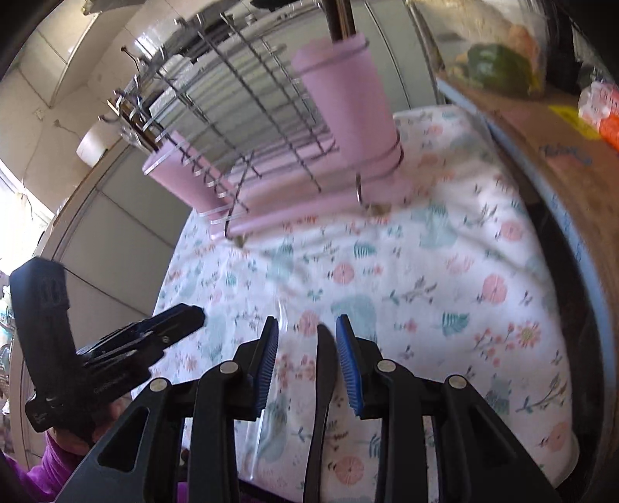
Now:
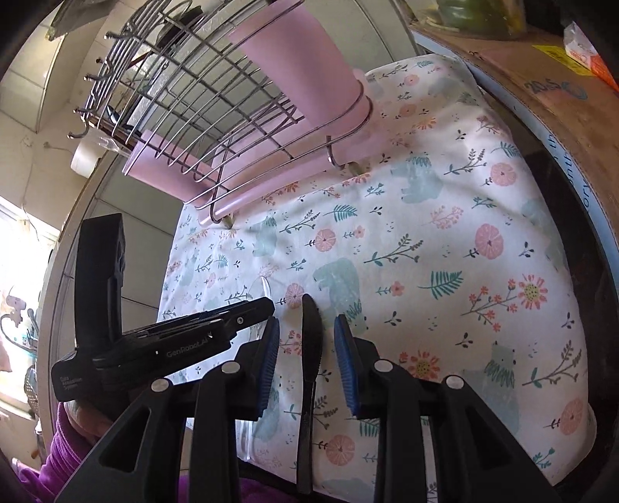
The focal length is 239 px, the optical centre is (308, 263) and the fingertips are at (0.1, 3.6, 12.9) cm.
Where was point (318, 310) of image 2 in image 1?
[333, 339]
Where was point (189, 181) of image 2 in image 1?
[209, 193]
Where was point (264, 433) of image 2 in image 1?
[269, 455]
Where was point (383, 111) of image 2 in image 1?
[406, 156]
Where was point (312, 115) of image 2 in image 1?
[348, 153]
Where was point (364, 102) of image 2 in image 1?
[398, 150]
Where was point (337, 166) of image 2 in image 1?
[363, 205]
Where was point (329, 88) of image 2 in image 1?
[372, 131]
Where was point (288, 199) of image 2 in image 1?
[307, 228]
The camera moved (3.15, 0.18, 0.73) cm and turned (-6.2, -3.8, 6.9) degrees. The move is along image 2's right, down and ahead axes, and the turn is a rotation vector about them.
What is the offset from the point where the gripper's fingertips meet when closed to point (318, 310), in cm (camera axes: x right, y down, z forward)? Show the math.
In image 1: (333, 339)
Lens distortion: small
With the camera's turn undone = (333, 339) rotated by (6.2, 3.8, -6.9) degrees = (356, 308)
Disparity in x = 356 - 318 = 38 px
Pixels from centre = 356 - 308 = 48 px
Depth = (focal length × move right - pixels from centre × move ahead) / disparity = (239 × 3.15 - 48 × 0.73) / 38 = (752.85 - 35.04) / 38 = 717.81 / 38 = 18.9 cm
Right of the camera = (x - centre x) × depth / focal length = (318 - 308) × 18.9 / 239 = 0.8 cm
Down from the camera = (y - centre y) × depth / focal length = (310 - 263) × 18.9 / 239 = 3.7 cm
From the fingertips = (right, down, depth) - fingertips = (0.8, 3.7, 18.9) - (0.1, 3.6, 12.9) = (0.7, 0.1, 6.0) cm
Would the fingertips close on that exact spot? no
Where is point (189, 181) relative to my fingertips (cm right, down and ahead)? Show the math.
In image 1: (209, 193)
Lens distortion: too large to triangulate
Depth by eye ≈ 25.5 cm
Right of the camera ≈ -14.5 cm
Down from the camera ≈ -10.0 cm
From the fingertips = (right, down, depth) - fingertips = (-14.5, -10.0, 25.5) - (0.1, 3.6, 12.9) = (-14.6, -13.6, 12.6) cm
Would the fingertips close on that exact spot? no
